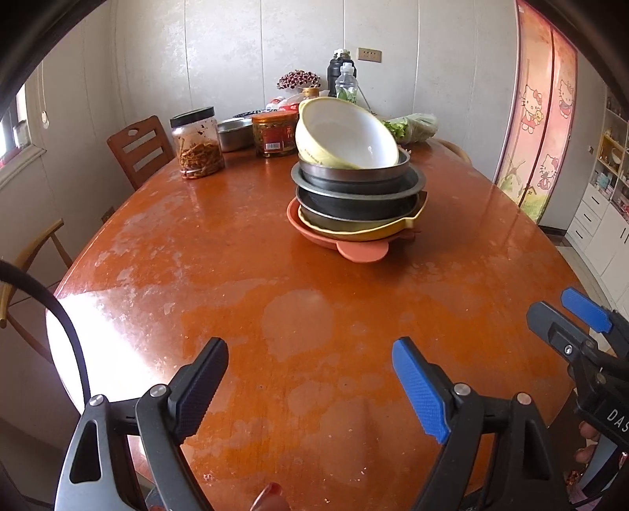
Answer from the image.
<question>Say the depth of the point at (275,205).
[a] 6.0 inches
[b] 1.4 inches
[c] 2.9 inches
[d] 12.6 inches</question>
<answer>d</answer>
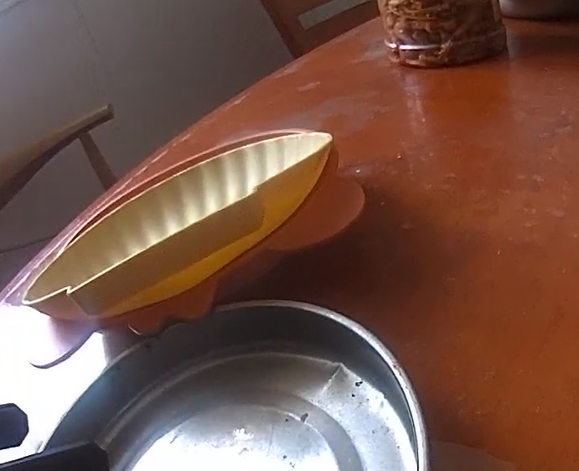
<question>Say the depth of the point at (275,196).
[a] 4.0 inches
[b] 2.2 inches
[c] 7.2 inches
[d] 1.2 inches</question>
<answer>c</answer>
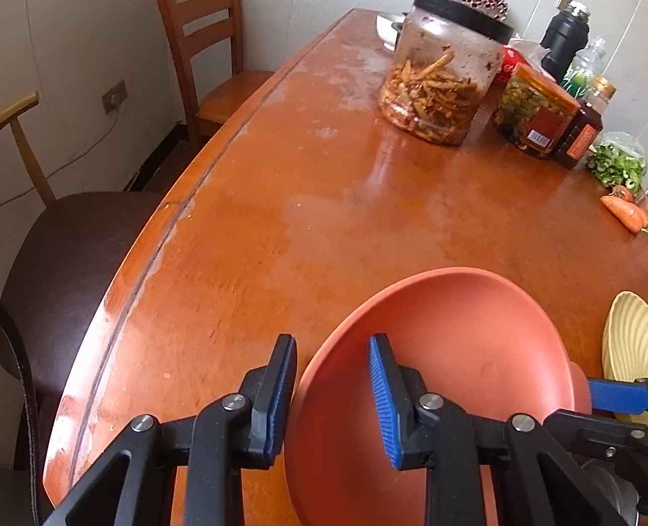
<question>Say the depth of the point at (77,300).
[a] 124.9 inches
[b] 31.8 inches
[c] 16.0 inches
[d] 63.0 inches</question>
<answer>c</answer>
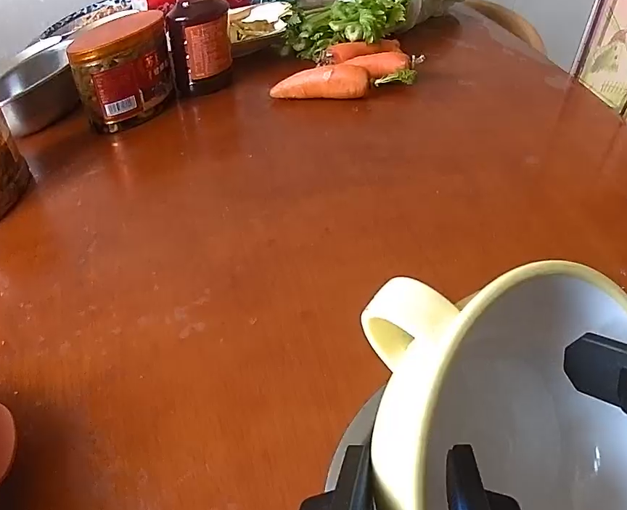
<question>Say the depth of the point at (432,177).
[a] 12.6 inches
[b] 54.7 inches
[c] 26.2 inches</question>
<answer>a</answer>
